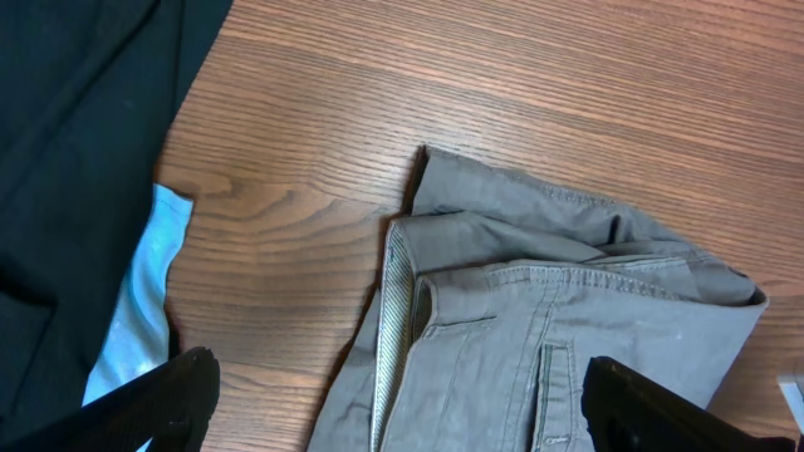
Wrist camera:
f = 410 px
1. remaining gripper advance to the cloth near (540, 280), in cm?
Roughly 15.4 centimeters
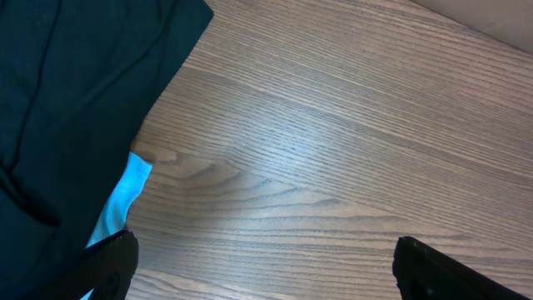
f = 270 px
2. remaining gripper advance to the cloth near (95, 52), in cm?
Roughly 18.9 centimeters
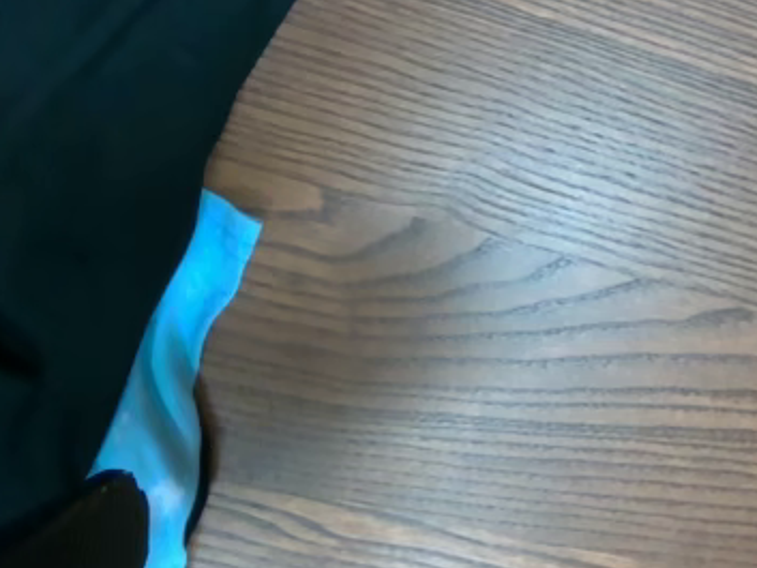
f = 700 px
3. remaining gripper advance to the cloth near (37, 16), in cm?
Roughly 17.5 centimeters
